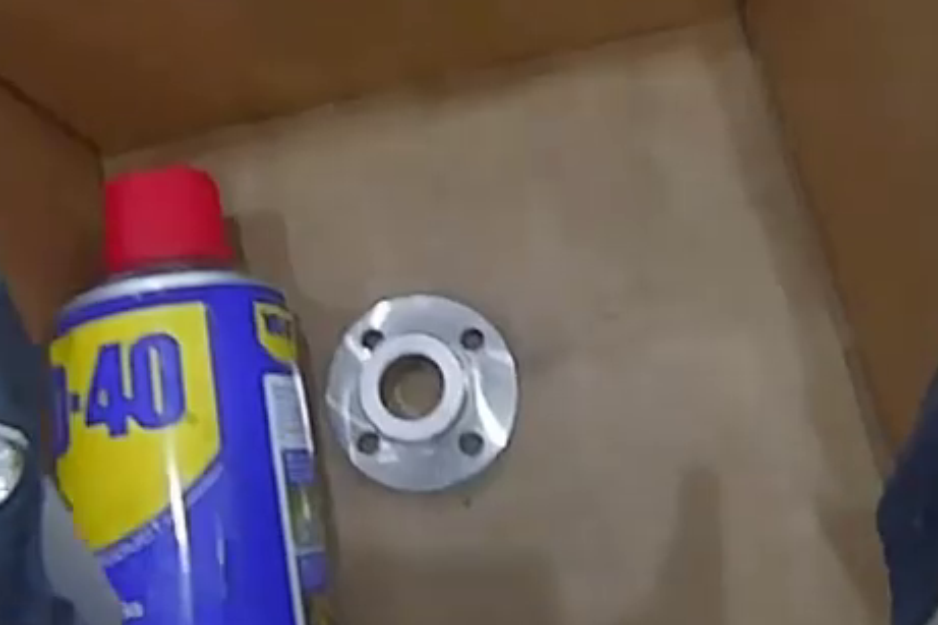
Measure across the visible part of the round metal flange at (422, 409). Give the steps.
True size ≈ 5.5 cm
Edges: (422, 294), (422, 493)
Size in pixels = 493 − 294 = 199 px
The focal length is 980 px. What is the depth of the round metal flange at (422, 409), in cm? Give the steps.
Distance = focal length × true size ÷ size in pixels = 980 × 5.5 ÷ 199 = 27.1 cm
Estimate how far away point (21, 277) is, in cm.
25.7
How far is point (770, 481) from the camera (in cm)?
26.1
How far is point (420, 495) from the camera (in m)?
0.274
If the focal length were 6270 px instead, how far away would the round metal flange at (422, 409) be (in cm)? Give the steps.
Distance = focal length × true size ÷ size in pixels = 6270 × 5.5 ÷ 199 = 173.3 cm
